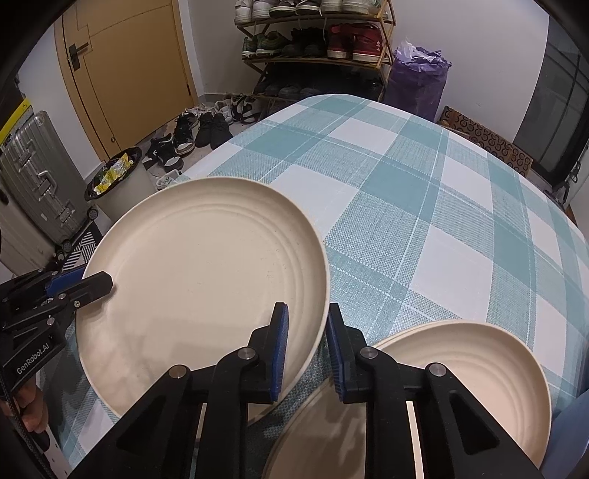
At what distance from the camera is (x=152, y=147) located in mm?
1036

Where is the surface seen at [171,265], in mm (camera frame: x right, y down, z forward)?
(-97, 19, 159)

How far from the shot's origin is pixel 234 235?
0.173 meters

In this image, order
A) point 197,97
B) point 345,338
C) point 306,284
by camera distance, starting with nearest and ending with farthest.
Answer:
point 345,338, point 306,284, point 197,97

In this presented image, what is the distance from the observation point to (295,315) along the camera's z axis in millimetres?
133

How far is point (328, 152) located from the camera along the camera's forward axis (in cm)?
24.5

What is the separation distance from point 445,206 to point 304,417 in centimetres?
22.0

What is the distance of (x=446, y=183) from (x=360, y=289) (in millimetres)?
175

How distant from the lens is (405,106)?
24.17 inches

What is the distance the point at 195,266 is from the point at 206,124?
4.067 feet

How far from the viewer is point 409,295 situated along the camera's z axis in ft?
0.471

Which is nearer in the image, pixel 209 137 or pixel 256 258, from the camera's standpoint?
pixel 256 258

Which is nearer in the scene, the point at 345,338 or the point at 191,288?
the point at 345,338

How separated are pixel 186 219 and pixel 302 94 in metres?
0.933

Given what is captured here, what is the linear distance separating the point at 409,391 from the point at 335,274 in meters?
0.104

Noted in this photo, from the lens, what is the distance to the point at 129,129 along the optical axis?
120.1 cm

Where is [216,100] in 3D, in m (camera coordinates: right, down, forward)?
(-0.652, -1.155, 1.553)

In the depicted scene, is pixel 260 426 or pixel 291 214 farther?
pixel 291 214

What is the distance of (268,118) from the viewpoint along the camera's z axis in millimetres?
309

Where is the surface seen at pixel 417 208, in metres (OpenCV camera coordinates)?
(0.116, -0.031, 0.192)

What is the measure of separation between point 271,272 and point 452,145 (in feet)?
1.082

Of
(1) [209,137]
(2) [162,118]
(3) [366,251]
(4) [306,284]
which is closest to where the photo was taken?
(4) [306,284]

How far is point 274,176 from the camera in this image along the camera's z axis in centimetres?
22.3
